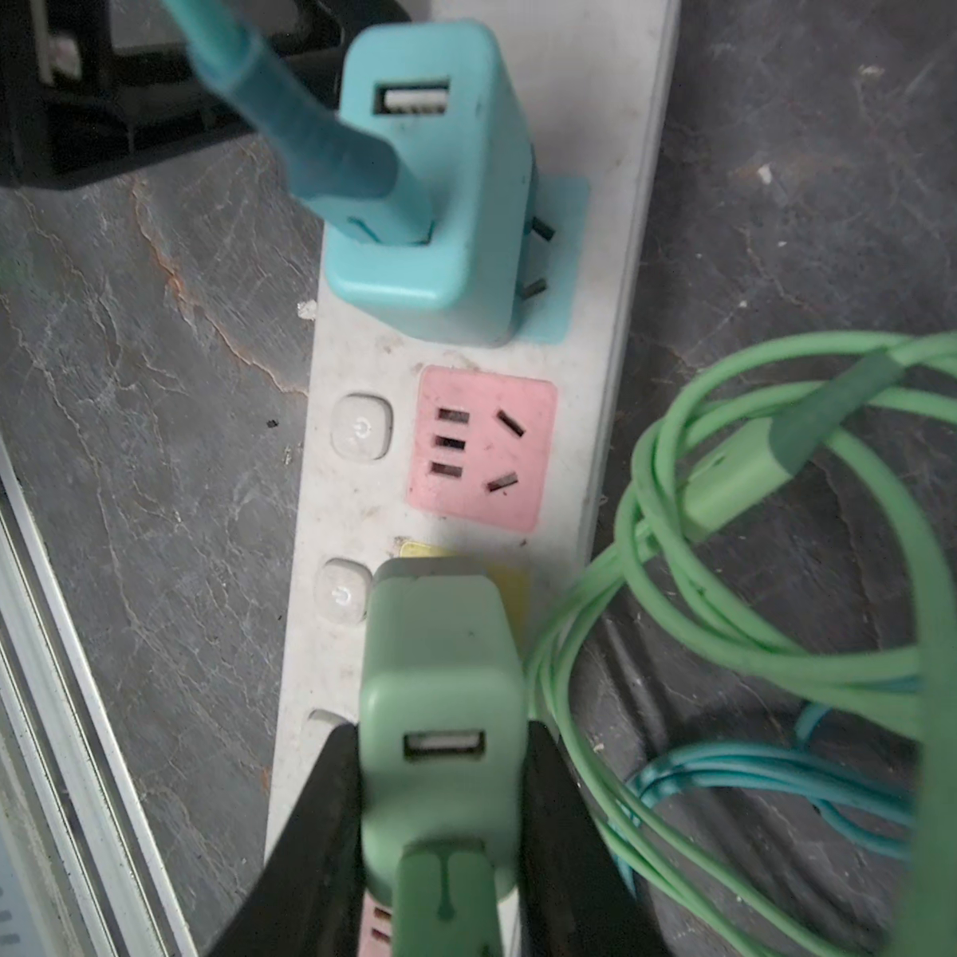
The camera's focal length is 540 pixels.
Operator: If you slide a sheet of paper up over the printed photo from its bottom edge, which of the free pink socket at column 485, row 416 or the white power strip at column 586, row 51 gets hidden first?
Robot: the free pink socket
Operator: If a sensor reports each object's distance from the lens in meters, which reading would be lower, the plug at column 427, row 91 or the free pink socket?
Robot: the plug
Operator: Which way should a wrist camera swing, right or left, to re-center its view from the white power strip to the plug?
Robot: left
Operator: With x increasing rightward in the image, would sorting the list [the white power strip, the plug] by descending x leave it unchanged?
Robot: yes
